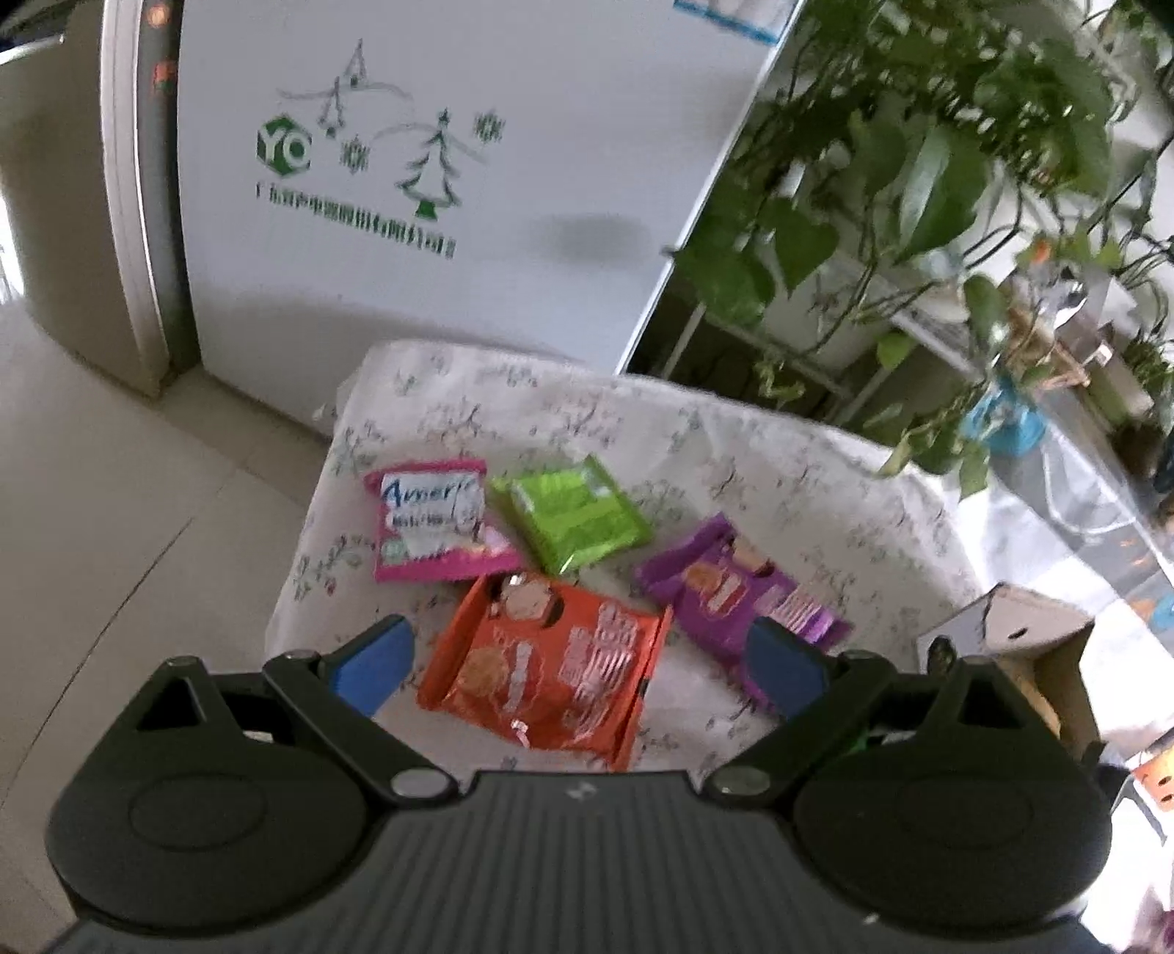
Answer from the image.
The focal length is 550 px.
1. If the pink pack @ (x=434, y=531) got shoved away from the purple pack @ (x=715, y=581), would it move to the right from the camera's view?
no
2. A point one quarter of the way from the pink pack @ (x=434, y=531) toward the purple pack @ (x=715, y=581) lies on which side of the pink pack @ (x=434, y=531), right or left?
right
